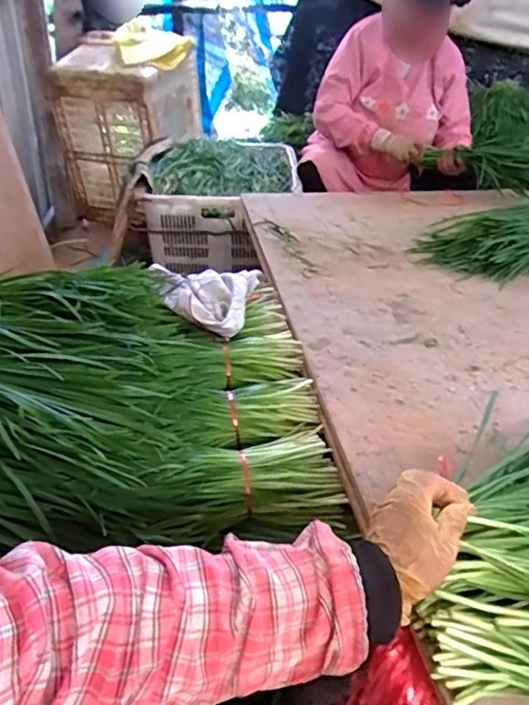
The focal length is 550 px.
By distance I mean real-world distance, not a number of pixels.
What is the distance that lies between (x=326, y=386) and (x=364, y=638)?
41.0cm

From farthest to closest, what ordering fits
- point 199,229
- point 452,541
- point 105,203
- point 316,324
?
point 105,203
point 199,229
point 316,324
point 452,541

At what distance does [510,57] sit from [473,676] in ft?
7.804

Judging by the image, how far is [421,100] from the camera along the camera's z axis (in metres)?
1.597

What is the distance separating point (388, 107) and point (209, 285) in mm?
1015

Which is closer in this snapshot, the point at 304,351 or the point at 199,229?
the point at 304,351

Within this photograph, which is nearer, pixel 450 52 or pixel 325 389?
pixel 325 389

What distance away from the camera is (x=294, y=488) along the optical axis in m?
0.644

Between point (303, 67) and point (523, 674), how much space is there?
2.241 metres

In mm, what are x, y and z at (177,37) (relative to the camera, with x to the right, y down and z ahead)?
(-356, -1287, 2251)

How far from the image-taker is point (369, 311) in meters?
0.925

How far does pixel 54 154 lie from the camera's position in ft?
6.436

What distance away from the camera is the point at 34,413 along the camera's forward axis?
631 mm

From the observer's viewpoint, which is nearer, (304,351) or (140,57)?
(304,351)

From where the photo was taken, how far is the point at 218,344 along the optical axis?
0.835m

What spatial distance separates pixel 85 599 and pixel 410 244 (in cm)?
106.7

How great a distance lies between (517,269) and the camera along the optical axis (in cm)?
107.3

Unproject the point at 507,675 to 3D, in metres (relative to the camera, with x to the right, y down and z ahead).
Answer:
(0.186, 0.247, 0.411)

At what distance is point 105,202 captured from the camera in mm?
2118

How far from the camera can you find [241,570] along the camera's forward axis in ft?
1.155

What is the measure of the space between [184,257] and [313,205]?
42.5 cm

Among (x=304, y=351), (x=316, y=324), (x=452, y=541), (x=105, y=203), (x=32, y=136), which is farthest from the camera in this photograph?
(x=105, y=203)

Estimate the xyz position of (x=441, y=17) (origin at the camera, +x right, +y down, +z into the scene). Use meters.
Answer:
(0.532, -1.003, 1.632)
